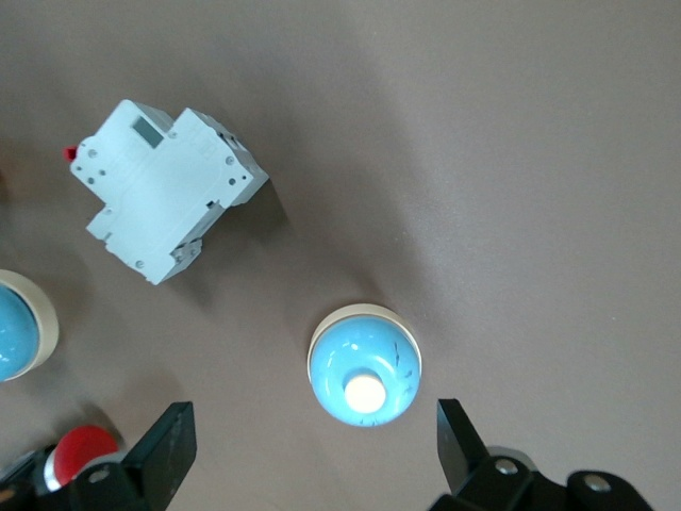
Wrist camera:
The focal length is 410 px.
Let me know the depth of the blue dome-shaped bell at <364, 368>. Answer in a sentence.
Its depth is about 20.2 cm.

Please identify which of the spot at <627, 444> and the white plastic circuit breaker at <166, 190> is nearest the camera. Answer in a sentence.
I'd say the white plastic circuit breaker at <166, 190>.

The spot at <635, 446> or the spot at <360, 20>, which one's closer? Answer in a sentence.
The spot at <360, 20> sits closer.

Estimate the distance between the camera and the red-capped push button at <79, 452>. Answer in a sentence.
The camera is 22.6 cm from the red-capped push button at <79, 452>.

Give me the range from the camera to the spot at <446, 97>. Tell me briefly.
Depth: 20.9 cm.

